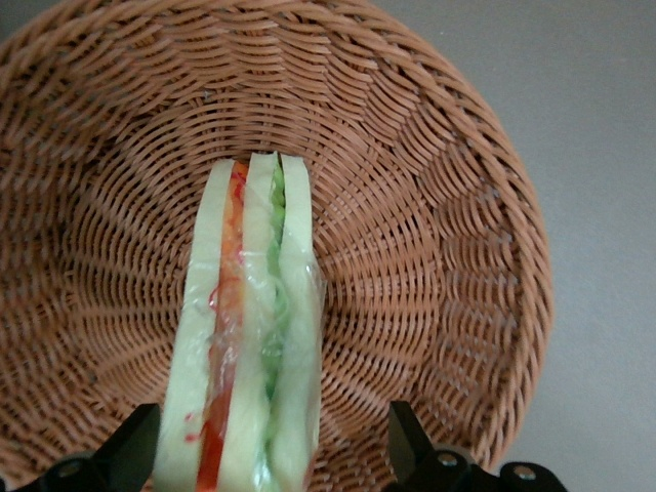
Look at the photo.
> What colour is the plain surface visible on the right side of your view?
Grey
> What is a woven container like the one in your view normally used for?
Holding or carrying things
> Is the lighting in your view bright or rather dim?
Rather dim
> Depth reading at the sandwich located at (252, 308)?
Depth: 13.9cm.
